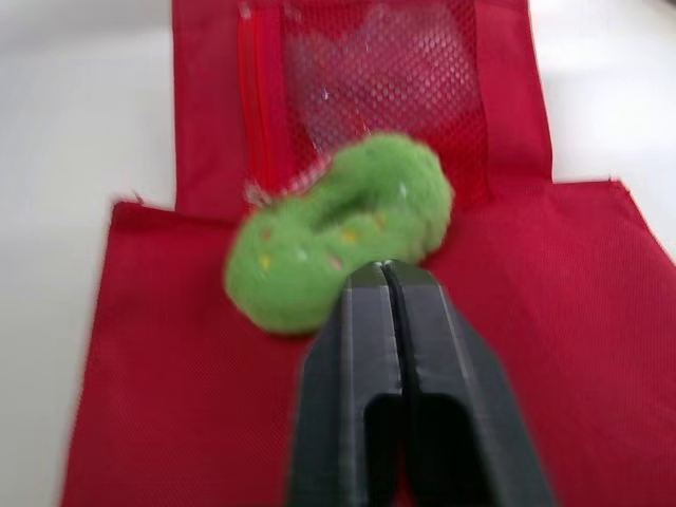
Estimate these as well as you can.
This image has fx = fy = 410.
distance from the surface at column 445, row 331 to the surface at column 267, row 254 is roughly 5.4 centimetres
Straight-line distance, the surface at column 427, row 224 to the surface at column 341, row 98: 6.6 centimetres.
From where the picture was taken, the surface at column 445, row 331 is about 6.4 centimetres away.
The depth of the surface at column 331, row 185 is 11.9 centimetres.
